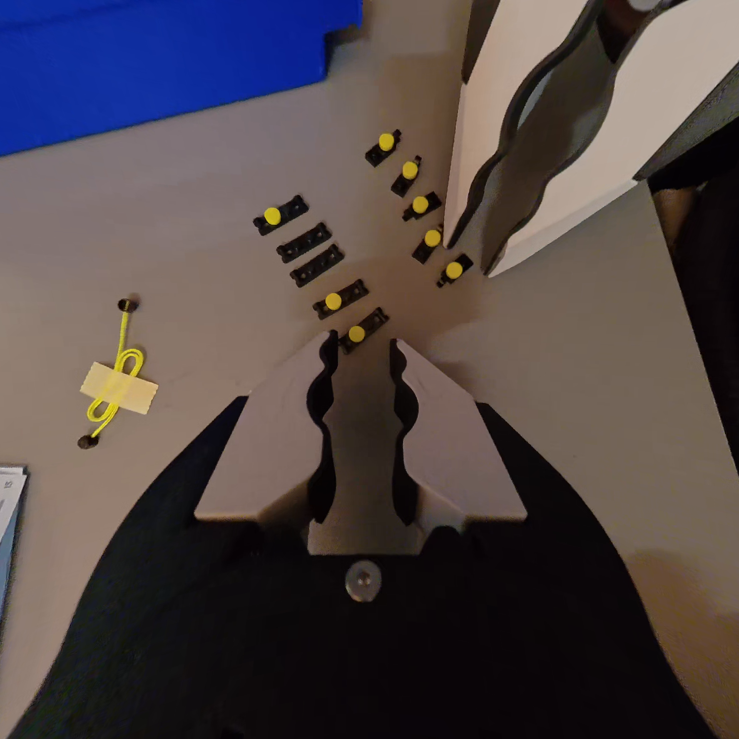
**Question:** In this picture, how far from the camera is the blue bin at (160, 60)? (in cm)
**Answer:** approx. 14.0 centimetres

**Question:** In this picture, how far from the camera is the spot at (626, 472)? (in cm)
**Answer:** approx. 15.6 centimetres

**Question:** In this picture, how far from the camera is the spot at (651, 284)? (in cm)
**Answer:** approx. 16.8 centimetres

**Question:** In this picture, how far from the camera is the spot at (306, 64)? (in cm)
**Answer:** approx. 16.2 centimetres

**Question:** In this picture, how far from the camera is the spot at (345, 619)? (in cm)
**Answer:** approx. 4.6 centimetres

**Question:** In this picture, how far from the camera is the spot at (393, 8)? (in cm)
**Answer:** approx. 18.2 centimetres

